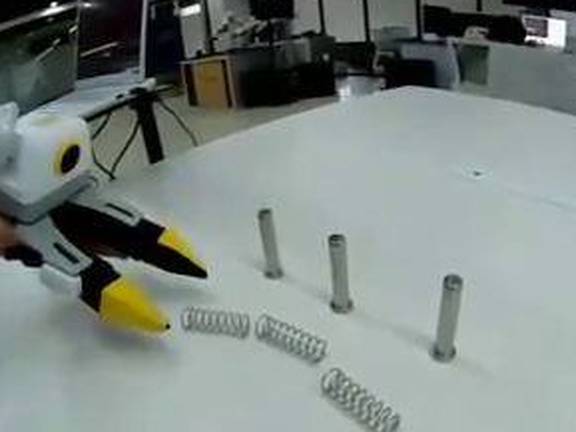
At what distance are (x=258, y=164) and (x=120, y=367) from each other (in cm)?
41.0

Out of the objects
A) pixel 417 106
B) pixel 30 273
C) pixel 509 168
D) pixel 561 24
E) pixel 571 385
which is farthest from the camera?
pixel 561 24

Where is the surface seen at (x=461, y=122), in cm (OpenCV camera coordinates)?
(33.6, -19.7, 77.5)

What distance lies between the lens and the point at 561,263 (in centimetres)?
31.7

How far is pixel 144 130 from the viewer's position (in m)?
0.819

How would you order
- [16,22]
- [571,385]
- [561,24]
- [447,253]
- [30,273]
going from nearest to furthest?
[571,385], [447,253], [30,273], [561,24], [16,22]

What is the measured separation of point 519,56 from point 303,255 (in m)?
1.070

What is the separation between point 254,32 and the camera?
16.737ft

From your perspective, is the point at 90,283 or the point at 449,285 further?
the point at 90,283

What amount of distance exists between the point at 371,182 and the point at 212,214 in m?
0.196

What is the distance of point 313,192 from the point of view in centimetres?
50.4

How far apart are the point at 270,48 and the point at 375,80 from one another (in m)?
1.380

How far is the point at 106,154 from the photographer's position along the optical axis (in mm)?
3311

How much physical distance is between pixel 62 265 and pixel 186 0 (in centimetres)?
632.5

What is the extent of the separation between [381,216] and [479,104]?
0.693m

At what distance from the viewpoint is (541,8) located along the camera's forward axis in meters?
2.451

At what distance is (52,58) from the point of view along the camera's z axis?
5.145 metres

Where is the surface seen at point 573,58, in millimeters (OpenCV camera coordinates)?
(786, -494, 947)

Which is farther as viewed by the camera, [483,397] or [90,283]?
[90,283]

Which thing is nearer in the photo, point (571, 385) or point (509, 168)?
point (571, 385)

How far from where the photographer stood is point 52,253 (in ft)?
0.853

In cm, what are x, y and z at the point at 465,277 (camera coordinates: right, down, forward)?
(14.2, 4.6, 31.5)

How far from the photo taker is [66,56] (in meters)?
5.230
